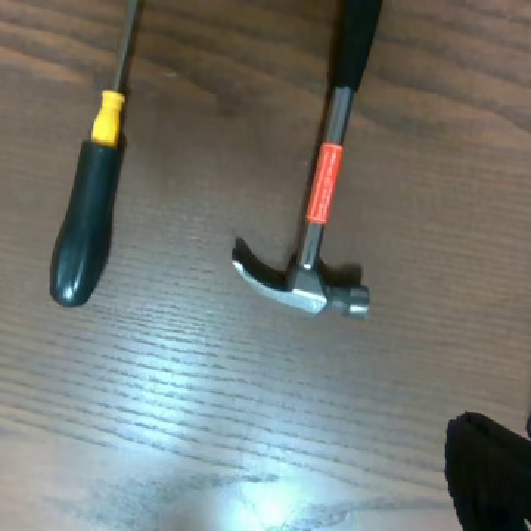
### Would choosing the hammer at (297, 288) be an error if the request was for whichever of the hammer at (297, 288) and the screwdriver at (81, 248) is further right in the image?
no

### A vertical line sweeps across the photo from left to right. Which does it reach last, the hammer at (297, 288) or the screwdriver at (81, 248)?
the hammer

